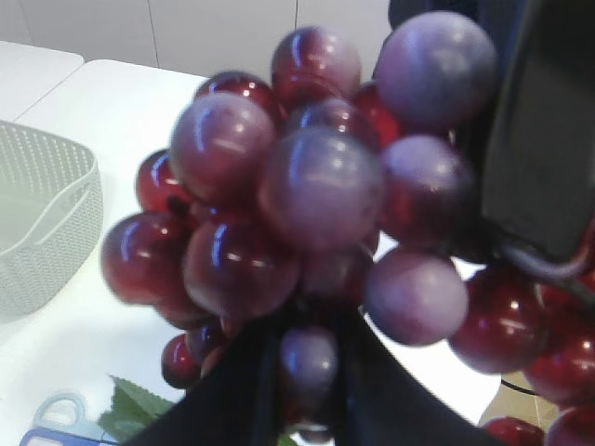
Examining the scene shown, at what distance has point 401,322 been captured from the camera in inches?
3.41

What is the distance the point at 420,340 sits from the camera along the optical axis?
8.8 centimetres

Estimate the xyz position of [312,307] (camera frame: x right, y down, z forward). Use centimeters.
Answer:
(0.3, 2.2, 10.1)

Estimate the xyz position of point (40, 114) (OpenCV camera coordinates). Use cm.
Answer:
(-34.0, -12.3, 60.9)

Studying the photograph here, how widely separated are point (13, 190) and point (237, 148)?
48.8 cm

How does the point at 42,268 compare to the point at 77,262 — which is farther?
the point at 77,262

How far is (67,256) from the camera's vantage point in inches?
15.70

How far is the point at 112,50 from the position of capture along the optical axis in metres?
1.327

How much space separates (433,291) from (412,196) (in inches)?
0.72

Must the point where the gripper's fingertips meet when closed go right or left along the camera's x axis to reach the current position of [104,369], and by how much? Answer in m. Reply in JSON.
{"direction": "left", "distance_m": 0.156}

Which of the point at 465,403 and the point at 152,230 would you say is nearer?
the point at 152,230

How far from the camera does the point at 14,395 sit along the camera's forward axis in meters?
0.347

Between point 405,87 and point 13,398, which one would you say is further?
point 13,398

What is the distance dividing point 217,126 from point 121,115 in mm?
594

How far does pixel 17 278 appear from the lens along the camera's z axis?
35.0 cm

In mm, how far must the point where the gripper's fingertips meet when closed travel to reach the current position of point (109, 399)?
295

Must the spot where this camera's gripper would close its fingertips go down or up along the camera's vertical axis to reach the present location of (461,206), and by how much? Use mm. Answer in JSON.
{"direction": "up", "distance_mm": 32}

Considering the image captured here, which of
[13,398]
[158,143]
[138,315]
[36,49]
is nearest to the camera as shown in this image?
[13,398]

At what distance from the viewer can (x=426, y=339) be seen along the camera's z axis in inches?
3.48

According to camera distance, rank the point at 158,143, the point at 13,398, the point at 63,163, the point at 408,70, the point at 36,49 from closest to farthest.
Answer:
1. the point at 408,70
2. the point at 13,398
3. the point at 63,163
4. the point at 158,143
5. the point at 36,49

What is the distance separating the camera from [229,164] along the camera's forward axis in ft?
0.280

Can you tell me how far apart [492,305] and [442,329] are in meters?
0.014

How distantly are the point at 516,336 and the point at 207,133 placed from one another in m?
0.073

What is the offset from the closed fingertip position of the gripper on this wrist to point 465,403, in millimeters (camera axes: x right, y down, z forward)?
(132, 126, 250)

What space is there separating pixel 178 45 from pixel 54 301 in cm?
101.7

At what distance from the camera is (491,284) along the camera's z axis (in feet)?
0.314

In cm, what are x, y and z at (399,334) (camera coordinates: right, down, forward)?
(1.9, 2.4, 8.8)
